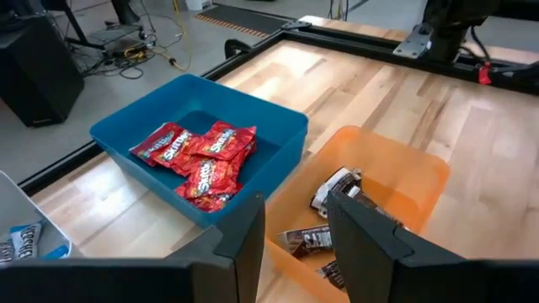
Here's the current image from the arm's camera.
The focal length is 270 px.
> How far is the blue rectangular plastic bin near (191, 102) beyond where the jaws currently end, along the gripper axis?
around 39.5 centimetres
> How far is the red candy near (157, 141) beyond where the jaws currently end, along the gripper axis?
around 31.0 centimetres
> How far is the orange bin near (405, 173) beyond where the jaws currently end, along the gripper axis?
around 20.4 centimetres
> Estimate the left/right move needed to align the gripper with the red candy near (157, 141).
19.0 centimetres left
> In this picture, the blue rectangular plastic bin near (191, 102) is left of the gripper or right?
left
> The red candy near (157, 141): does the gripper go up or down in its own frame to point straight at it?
down
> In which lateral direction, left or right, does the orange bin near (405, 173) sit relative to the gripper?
right
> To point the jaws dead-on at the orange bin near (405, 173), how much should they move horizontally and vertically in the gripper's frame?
15.0 centimetres right / 7.9 centimetres down
